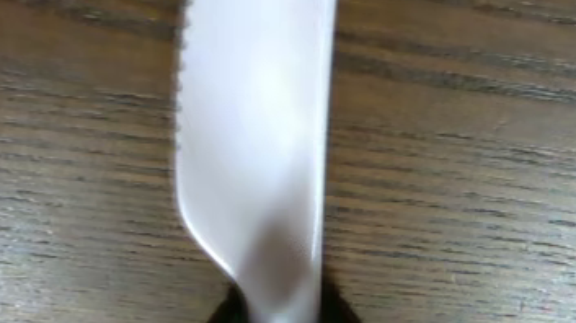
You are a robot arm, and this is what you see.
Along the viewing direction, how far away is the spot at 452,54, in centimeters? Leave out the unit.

7.8

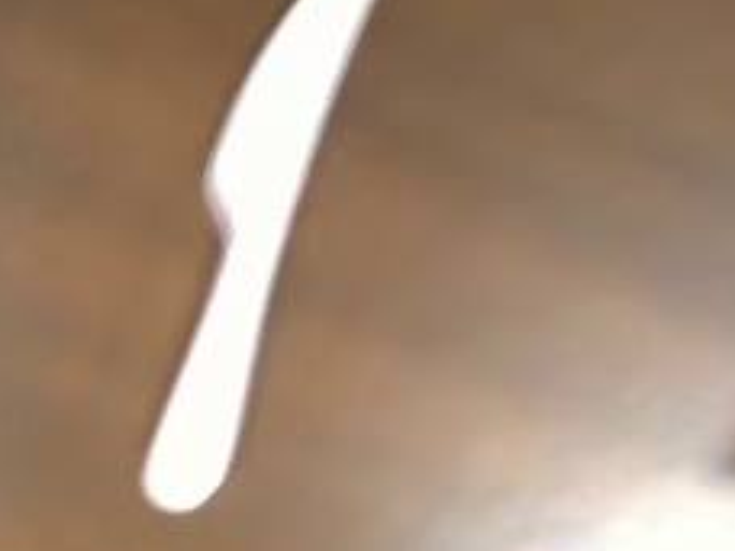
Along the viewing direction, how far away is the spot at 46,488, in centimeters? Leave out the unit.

32.7

